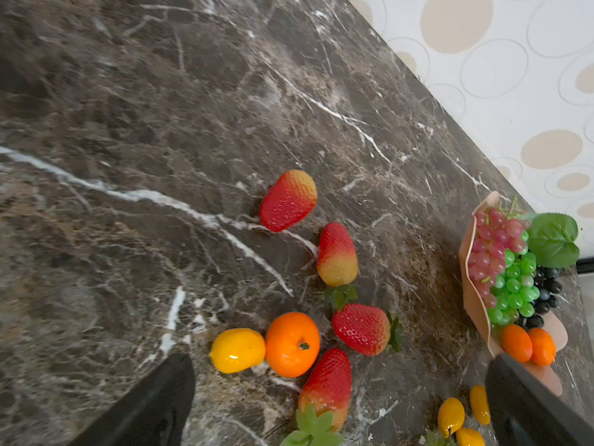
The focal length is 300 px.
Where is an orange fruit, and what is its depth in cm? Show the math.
Location: (293, 332)
Endpoints: (265, 344), (319, 344)
Span in pixels = 319 - 265 = 54 px
Real span ~ 4.0 cm
Depth = focal length * real span / span in pixels = 300 * 4.0 / 54 = 22.2 cm
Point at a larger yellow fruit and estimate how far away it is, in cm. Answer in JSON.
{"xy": [239, 345], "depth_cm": 20.7}
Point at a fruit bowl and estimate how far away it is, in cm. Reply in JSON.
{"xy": [560, 340], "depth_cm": 44.7}
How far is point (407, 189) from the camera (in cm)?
42.2
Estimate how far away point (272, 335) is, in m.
0.227
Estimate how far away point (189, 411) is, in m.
0.093
